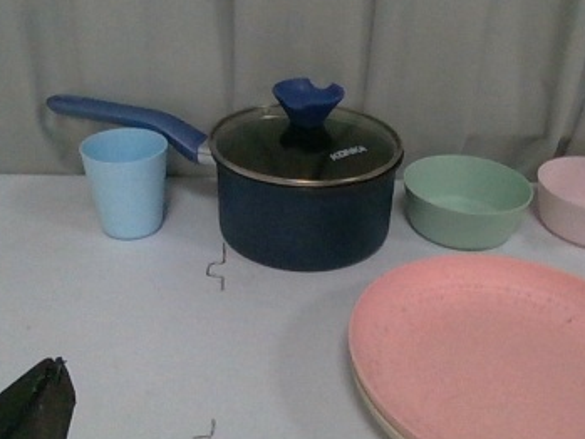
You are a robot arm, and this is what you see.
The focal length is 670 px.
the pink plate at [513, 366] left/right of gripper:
right
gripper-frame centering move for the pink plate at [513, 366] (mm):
right 162 / down 249
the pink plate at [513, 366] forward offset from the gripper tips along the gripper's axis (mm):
275
